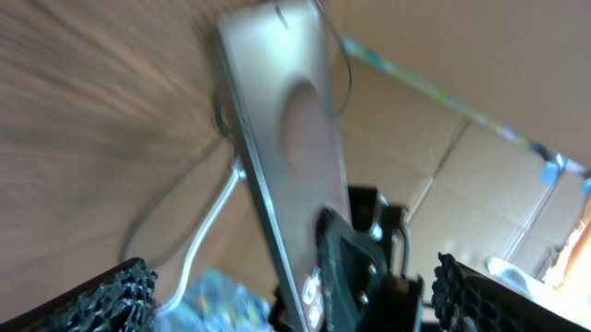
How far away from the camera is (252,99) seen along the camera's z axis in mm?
104

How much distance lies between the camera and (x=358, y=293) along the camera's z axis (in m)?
0.175

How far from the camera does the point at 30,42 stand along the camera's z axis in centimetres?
15.2

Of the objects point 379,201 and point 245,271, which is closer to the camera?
point 379,201

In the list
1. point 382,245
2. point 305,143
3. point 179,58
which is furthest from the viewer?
point 179,58

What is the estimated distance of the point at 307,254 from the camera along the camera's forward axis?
14.0 centimetres

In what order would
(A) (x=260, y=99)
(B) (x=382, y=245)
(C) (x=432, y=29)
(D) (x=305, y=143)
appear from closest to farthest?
(A) (x=260, y=99), (D) (x=305, y=143), (B) (x=382, y=245), (C) (x=432, y=29)

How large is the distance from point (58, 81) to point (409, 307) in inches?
10.16

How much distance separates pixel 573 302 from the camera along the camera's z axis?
2.832ft

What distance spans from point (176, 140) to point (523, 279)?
3.412 ft

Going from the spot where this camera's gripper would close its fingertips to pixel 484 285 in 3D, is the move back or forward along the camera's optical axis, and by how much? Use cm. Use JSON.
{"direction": "back", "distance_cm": 2.3}

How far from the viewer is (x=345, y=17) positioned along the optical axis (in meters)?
0.775

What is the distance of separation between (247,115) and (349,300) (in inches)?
4.73

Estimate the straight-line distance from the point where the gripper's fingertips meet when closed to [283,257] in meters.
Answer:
0.029

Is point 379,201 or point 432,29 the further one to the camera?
point 432,29

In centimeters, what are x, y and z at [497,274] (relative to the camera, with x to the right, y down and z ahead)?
(60.2, 32.3, 89.0)

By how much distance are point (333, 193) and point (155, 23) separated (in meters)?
0.181

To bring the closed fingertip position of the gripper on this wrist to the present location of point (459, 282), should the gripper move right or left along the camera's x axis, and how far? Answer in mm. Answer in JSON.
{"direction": "right", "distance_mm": 46}

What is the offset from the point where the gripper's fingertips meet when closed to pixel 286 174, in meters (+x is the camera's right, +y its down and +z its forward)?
(-0.003, -0.030, 0.029)

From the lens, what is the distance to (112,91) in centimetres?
21.5

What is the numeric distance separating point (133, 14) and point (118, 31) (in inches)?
0.62

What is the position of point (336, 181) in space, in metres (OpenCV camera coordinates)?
(0.022, 0.008, 0.167)

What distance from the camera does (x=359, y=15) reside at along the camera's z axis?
748mm

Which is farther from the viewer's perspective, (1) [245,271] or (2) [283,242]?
(1) [245,271]

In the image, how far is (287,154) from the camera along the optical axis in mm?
125

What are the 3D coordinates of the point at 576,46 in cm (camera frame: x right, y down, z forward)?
(46.8, -20.0, 49.7)

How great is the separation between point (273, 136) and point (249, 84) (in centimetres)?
2.3
